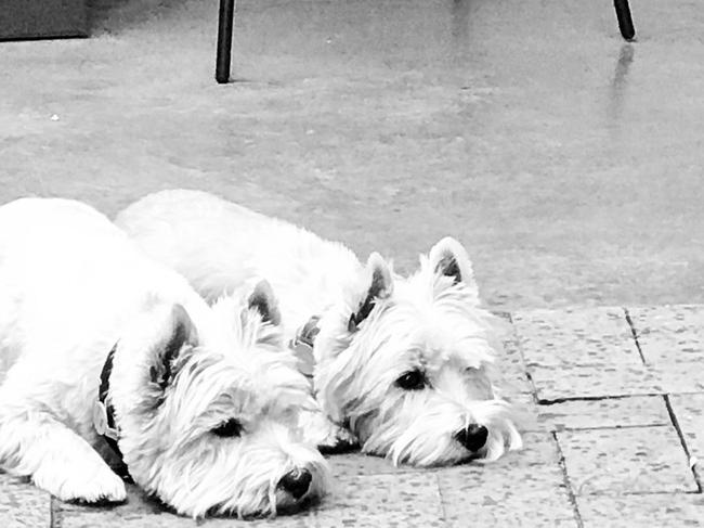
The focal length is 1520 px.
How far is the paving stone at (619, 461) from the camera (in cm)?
359.2
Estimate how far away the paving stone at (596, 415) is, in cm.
384.2
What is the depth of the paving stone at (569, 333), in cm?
430.1
